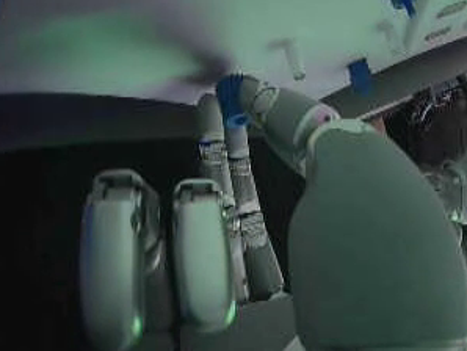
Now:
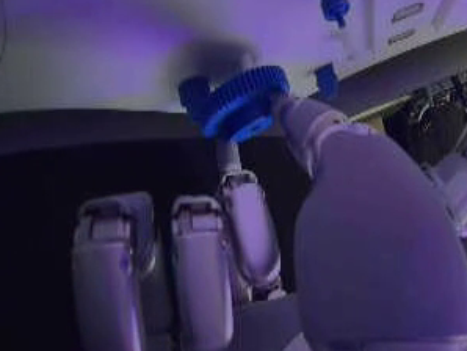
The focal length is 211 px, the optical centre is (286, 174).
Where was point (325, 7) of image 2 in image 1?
out of view
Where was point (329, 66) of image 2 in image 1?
[363, 61]
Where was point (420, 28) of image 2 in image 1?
[456, 26]
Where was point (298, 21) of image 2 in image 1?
[353, 8]
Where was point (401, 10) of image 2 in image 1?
[448, 6]
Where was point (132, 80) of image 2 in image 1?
[160, 64]
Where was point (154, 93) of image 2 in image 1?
[182, 82]
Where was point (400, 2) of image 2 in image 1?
out of view
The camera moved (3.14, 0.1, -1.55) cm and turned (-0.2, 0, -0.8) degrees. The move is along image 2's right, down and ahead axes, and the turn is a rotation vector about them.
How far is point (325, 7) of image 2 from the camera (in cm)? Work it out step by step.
Same point in image 1: out of view, so can't triangulate
Estimated depth ~ 9.2 cm
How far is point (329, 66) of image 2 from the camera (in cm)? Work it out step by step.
Same point in image 1: (363, 61)
Lens distortion: too large to triangulate
Estimated depth ~ 19.1 cm
